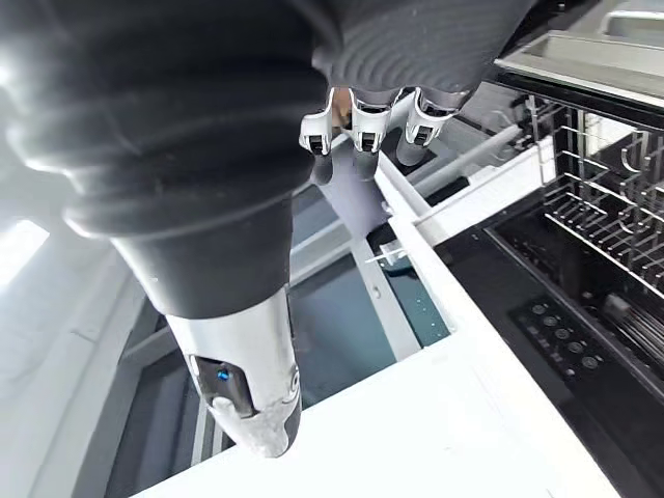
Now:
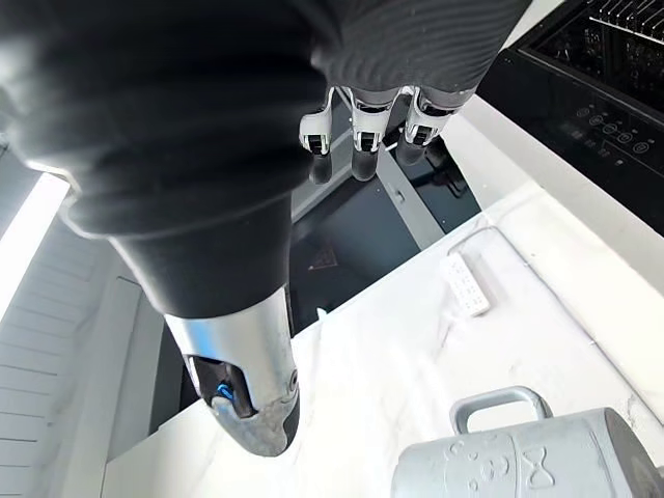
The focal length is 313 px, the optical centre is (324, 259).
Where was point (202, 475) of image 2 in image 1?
out of view
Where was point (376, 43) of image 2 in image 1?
on the gripper
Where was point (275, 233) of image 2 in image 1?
on the gripper
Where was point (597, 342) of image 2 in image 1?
out of view
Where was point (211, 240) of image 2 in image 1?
on the gripper
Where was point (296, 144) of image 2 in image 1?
on the gripper
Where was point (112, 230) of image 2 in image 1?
on the gripper
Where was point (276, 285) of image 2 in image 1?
on the gripper
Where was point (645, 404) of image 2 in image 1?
out of view
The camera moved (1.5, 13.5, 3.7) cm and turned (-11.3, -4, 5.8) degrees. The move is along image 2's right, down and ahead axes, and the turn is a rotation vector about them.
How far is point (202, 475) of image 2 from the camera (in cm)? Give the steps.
In image 1: out of view, so can't triangulate
Depth by eye: about 104.9 cm
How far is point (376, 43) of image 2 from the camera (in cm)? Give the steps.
In image 1: it moves with the camera, so can't triangulate
Depth by eye: about 7.2 cm
